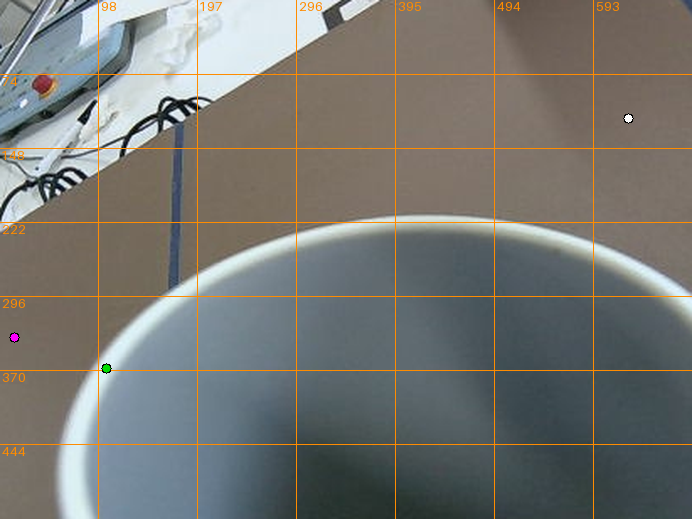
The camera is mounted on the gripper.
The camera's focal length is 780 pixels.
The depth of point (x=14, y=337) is twenty-six inches.
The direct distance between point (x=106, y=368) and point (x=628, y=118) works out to sixteen inches.
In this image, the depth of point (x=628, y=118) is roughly seventeen inches.
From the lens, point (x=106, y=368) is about four inches away.
